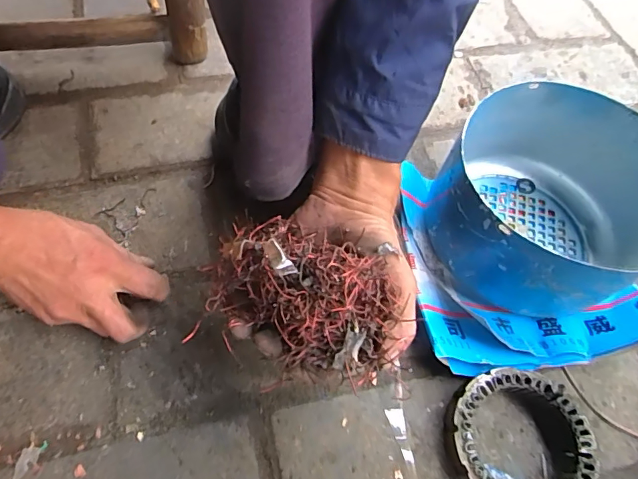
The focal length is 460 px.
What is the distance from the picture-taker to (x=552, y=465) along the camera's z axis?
0.409 meters

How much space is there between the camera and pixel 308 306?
0.876 ft

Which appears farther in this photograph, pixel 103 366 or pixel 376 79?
pixel 103 366

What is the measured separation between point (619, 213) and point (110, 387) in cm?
50.7

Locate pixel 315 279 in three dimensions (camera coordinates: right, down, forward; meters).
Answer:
(-0.002, 0.024, 0.272)

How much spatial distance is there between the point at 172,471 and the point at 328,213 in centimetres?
24.1

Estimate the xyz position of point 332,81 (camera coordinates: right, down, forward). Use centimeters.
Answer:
(0.9, -10.6, 31.3)

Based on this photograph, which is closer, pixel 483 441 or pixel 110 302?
pixel 110 302

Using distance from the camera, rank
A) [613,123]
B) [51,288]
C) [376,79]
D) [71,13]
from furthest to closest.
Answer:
[71,13] → [613,123] → [51,288] → [376,79]

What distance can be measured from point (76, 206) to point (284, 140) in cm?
28.3

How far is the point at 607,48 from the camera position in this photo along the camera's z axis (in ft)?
2.318

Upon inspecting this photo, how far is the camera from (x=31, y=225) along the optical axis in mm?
343

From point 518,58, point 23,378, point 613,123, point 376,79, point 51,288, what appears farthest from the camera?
point 518,58

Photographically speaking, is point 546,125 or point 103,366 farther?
point 546,125

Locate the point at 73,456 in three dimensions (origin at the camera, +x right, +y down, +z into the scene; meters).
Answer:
(-0.196, 0.173, 0.356)

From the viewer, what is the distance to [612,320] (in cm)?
45.3

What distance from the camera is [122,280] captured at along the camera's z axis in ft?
1.182

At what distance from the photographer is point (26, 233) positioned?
0.340 metres

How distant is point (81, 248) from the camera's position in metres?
0.350

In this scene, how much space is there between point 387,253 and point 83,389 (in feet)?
0.922

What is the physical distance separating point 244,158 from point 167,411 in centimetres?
22.2

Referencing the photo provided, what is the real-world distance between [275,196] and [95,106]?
0.316 metres

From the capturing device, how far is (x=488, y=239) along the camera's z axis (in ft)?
1.274
